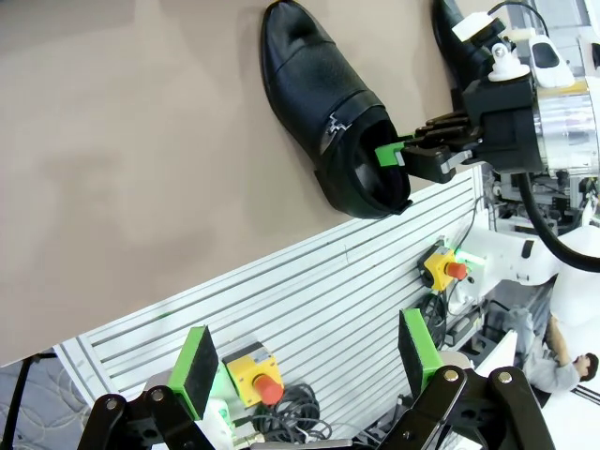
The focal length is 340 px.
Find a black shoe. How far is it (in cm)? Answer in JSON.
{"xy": [320, 98], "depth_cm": 33.5}
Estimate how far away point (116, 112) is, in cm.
27.6
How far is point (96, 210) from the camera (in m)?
0.281
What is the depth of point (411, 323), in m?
0.122
